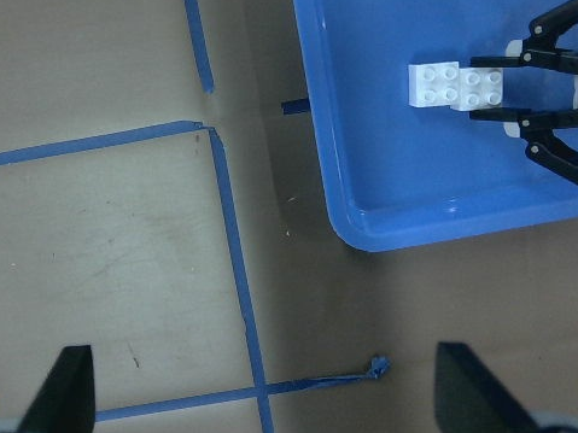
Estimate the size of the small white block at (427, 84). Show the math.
Real span ≈ 3.6 cm
Opposite edges: (410, 85), (459, 83)
Span in the image = √((459 - 410)² + (85 - 83)²) = 49 px
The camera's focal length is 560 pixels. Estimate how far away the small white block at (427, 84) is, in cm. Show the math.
Distance = focal length · real span / span in the image = 560 · 3.6 / 49 = 41.1 cm
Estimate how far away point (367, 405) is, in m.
0.487
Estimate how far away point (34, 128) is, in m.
0.448
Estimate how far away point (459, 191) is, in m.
0.452
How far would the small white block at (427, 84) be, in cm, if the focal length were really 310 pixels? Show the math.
Distance = focal length · real span / span in the image = 310 · 3.6 / 49 = 22.8 cm
